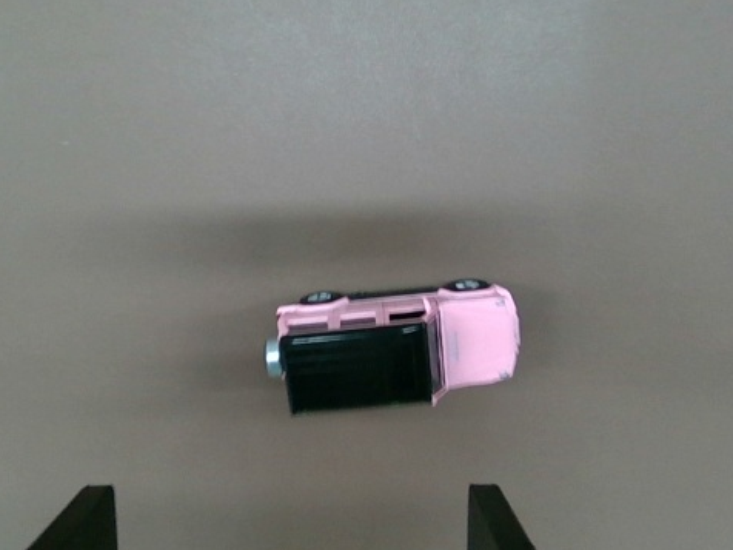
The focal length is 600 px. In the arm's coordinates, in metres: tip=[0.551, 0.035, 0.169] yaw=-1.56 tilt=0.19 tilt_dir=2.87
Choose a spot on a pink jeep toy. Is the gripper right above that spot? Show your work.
Pink jeep toy: pixel (351, 350)
Going straight down, the gripper lands at: (326, 307)
Offset right in the image ≈ 0.014 m
Offset up in the image ≈ -0.013 m
Image right, in the arm's axes = (cos(yaw), sin(yaw)) = (cos(-1.56), sin(-1.56)) = (0.011, -1.000)
Image up, in the arm's axes = (-sin(yaw), cos(yaw)) = (1.000, 0.011)
Move = offset right · image right + offset up · image up = 0.014 · (0.011, -1.000) + (-0.013) · (1.000, 0.011) = (-0.013, -0.014) m
New position = tip + move = (0.551, 0.035) + (-0.013, -0.014) = (0.538, 0.021) m
Length of the move = √((-0.013)² + (-0.014)²) = 0.019 m
Lined up (within 0.02 m)? 0.019 < 0.02, so yes
